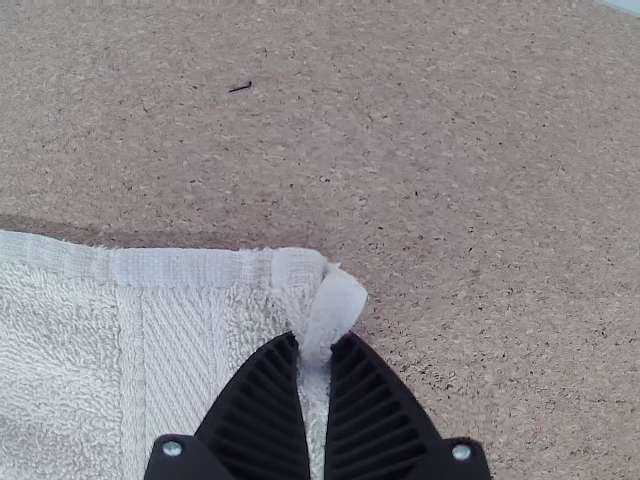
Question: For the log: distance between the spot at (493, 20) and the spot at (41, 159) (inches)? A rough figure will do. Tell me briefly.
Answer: The 3D distance between the spot at (493, 20) and the spot at (41, 159) comes to 5 inches.

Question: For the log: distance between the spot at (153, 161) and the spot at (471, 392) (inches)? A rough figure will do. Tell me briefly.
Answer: The 3D distance between the spot at (153, 161) and the spot at (471, 392) comes to 4 inches.

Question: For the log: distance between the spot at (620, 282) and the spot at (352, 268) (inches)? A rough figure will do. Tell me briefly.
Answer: The 3D distance between the spot at (620, 282) and the spot at (352, 268) comes to 3 inches.

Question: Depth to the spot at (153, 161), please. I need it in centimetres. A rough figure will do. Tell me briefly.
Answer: The z-distance from the camera to the spot at (153, 161) is 13 centimetres.

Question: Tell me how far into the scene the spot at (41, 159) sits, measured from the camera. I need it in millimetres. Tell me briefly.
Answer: Looking through the camera, the spot at (41, 159) is about 129 millimetres away.

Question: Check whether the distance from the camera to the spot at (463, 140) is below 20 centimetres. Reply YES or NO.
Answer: YES.

